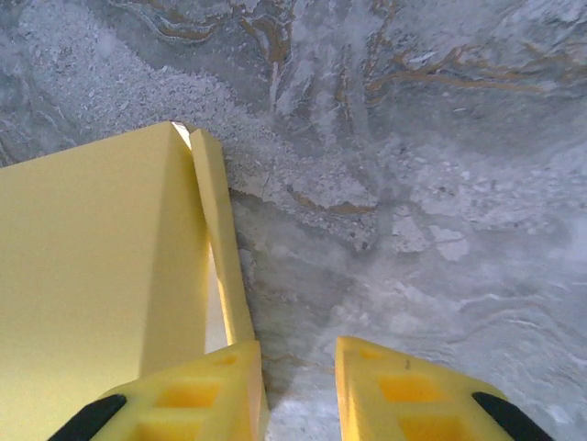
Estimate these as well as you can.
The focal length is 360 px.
Q1. What is the distance between the camera and the spot at pixel <489, 143>, in mm? Number only.
A1. 139

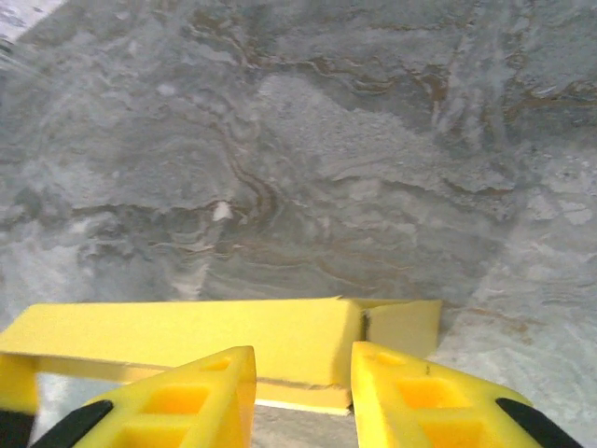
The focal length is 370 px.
Q2. What is the distance between the camera and the spot at pixel <448, 189>, in mm? Number only.
A2. 235

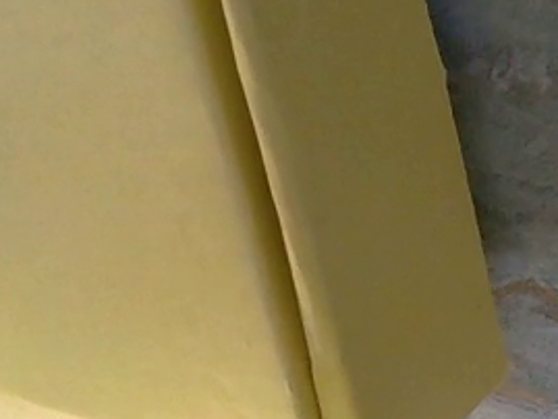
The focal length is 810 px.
Q3. What is the distance between the camera and the spot at pixel <426, 137>, in mm? Number only.
A3. 92

